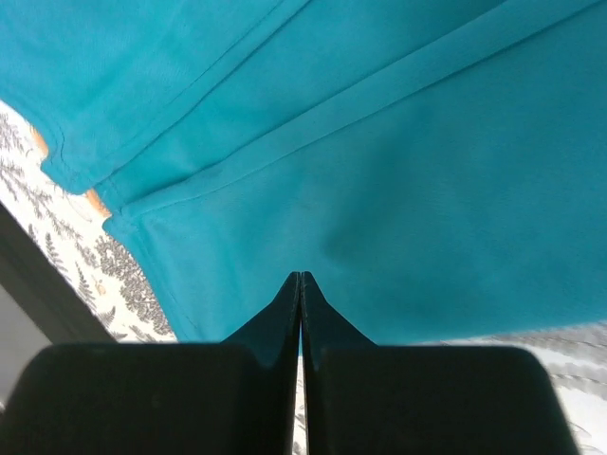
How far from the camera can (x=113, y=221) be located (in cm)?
21.5

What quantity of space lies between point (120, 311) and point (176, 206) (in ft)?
0.456

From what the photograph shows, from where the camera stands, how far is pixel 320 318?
0.313 feet

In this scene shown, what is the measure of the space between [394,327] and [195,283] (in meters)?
0.110

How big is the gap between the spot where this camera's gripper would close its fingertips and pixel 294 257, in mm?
25

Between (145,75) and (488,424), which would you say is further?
(145,75)

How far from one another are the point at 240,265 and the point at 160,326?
0.113 meters

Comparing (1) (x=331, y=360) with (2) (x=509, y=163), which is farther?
(2) (x=509, y=163)

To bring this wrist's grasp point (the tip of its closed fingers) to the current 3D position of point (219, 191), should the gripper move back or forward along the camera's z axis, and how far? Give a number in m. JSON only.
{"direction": "forward", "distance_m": 0.024}

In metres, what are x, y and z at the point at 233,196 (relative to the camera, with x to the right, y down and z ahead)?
(-0.032, -0.016, 0.172)

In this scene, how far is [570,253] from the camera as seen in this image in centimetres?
12.1

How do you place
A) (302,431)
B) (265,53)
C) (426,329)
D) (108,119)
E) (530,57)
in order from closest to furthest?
(302,431) < (530,57) < (265,53) < (426,329) < (108,119)

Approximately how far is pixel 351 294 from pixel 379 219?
0.133ft

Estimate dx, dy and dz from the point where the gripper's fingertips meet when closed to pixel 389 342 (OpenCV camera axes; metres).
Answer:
(0.040, 0.031, 0.019)

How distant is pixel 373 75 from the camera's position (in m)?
0.122

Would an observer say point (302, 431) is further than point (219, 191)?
No

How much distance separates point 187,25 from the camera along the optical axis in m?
0.142

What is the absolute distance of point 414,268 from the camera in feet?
0.489

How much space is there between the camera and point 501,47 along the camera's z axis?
0.335 ft

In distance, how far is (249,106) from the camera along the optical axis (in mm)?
149

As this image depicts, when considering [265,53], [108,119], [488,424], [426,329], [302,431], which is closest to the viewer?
[488,424]

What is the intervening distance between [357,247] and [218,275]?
8.2 centimetres

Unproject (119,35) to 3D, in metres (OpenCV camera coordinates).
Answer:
(-0.080, -0.086, 0.161)

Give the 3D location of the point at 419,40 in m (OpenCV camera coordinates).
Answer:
(0.035, -0.057, 0.111)

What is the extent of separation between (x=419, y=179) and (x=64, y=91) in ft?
0.593

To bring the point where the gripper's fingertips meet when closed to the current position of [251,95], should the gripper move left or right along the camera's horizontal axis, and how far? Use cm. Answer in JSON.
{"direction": "left", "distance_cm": 1.9}

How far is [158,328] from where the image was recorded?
266 mm
